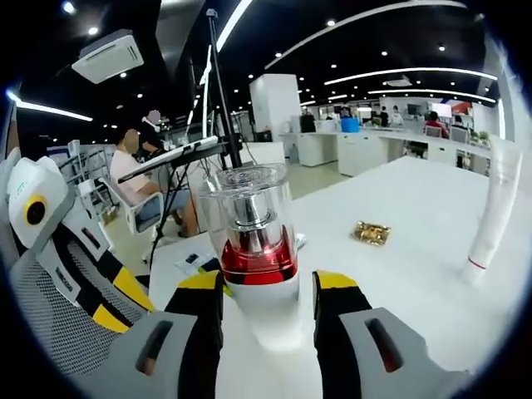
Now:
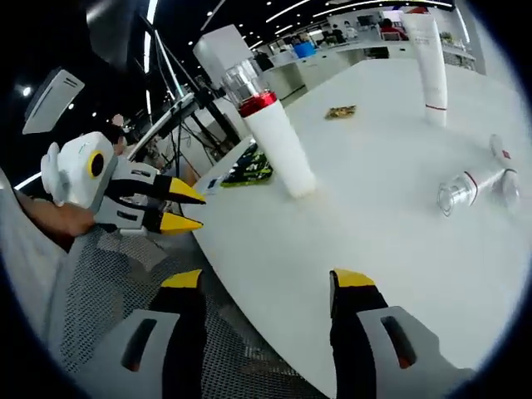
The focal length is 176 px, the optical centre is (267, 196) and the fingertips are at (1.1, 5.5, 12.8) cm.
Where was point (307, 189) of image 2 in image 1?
[285, 350]
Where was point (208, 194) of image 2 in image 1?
[182, 269]
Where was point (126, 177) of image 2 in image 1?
[75, 232]
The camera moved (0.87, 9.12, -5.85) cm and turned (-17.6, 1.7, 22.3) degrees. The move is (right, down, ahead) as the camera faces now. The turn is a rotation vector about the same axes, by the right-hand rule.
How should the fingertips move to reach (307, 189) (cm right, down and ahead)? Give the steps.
Same point in image 1: (285, 350)
Lens distortion: too large to triangulate
Depth ≈ 20.9 cm
Right of the camera ≈ 4.9 cm
Down from the camera ≈ -0.8 cm
From the fingertips = (right, down, depth) − fingertips = (4.9, -0.8, 20.9) − (1.1, 5.5, 12.8) = (3.8, -6.3, 8.1) cm
Between the fingers? no
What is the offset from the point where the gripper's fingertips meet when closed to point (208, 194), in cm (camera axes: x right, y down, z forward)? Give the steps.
Same point in image 1: (182, 269)
Lens distortion: too large to triangulate
Depth ≈ 33.9 cm
Right of the camera ≈ -11.9 cm
Down from the camera ≈ -0.4 cm
From the fingertips = (right, down, depth) − fingertips = (-11.9, -0.4, 33.9) − (1.1, 5.5, 12.8) = (-13.0, -5.9, 21.1) cm
Between the fingers? no
